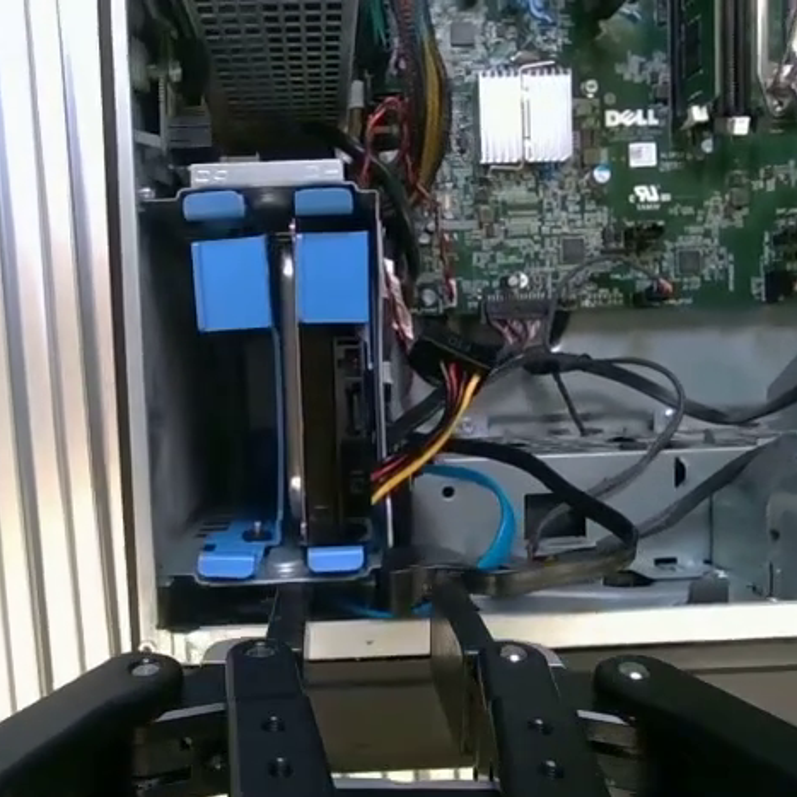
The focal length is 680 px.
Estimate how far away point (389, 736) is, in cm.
18.9
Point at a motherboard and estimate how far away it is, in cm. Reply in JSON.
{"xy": [738, 212], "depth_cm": 33.4}
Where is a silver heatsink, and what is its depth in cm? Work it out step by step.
Location: (524, 106)
Opposite edges: (478, 116), (572, 116)
Span in pixels = 572 - 478 = 94 px
True span ~ 4.5 cm
Distance = focal length * true span / span in pixels = 680 * 4.5 / 94 = 32.6 cm
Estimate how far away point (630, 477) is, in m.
0.257
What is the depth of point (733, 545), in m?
0.246
